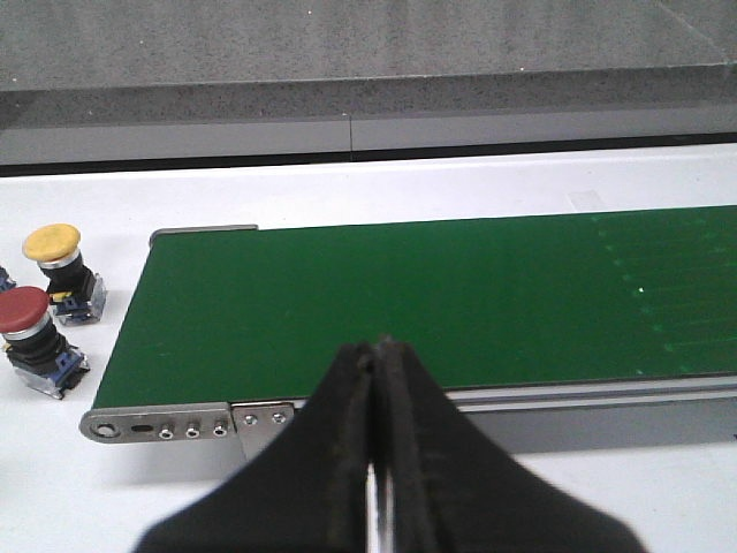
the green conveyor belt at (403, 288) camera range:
14.6 in.
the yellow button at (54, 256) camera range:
15.7 in.
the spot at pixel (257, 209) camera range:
21.7 in.
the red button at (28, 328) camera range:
14.0 in.
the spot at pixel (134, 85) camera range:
21.4 in.
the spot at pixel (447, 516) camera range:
2.5 in.
